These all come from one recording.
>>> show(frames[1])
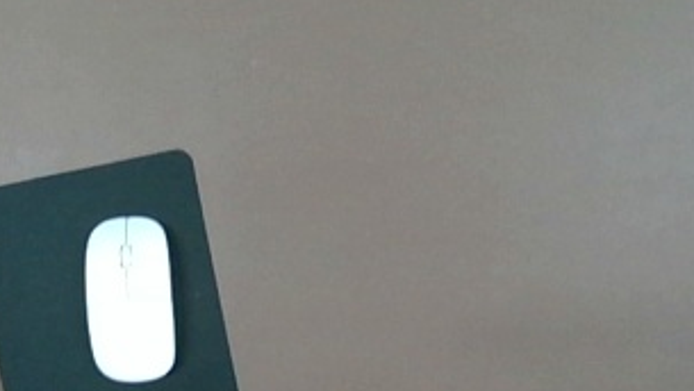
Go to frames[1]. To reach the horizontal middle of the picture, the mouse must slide right.
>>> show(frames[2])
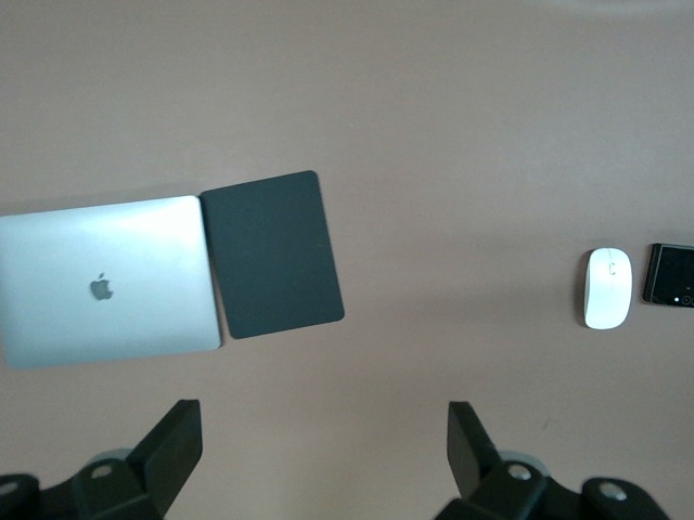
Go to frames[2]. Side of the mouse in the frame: right.
